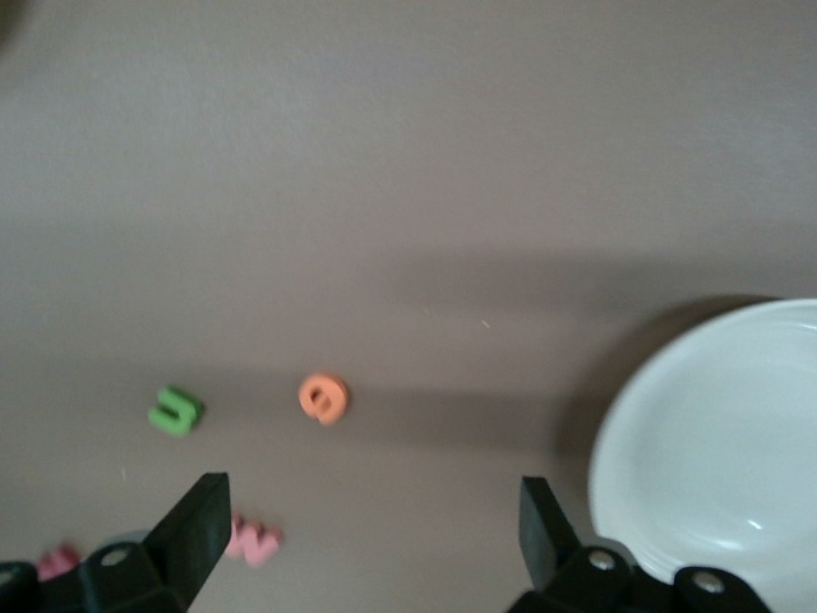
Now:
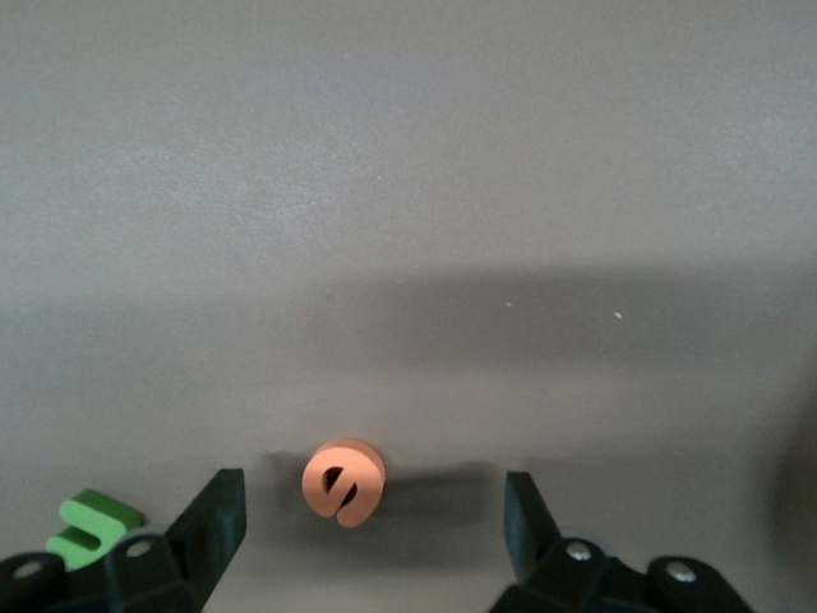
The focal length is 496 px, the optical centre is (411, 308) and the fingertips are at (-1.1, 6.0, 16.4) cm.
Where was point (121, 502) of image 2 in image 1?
[191, 394]
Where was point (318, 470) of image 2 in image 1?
[307, 388]
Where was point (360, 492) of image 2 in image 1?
[333, 405]
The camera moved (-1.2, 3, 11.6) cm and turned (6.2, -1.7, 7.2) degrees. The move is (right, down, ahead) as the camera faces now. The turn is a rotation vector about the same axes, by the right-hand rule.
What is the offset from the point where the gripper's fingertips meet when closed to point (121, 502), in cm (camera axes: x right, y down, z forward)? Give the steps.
In image 1: (191, 394)
Lens distortion: small
With the camera's turn undone = (191, 394) rotated by (-6.2, 1.7, -7.2) degrees = (219, 476)
Disparity in x = 219 - 121 = 98 px
Pixels from centre = 219 - 411 = -192 px
Depth = (focal length * move right - pixels from centre * move ahead) / disparity = (496 * (-1.2) - (-192) * 11.6) / 98 = (-595.2 - (-2227.2)) / 98 = 1632 / 98 = 16.7 cm
Right of the camera ≈ -9.9 cm
Down from the camera ≈ 6.6 cm
From the fingertips = (right, down, depth) - fingertips = (-9.9, 6.6, 16.7) - (-1.1, 6.0, 16.4) = (-8.8, 0.6, 0.3) cm
Between the fingers? no
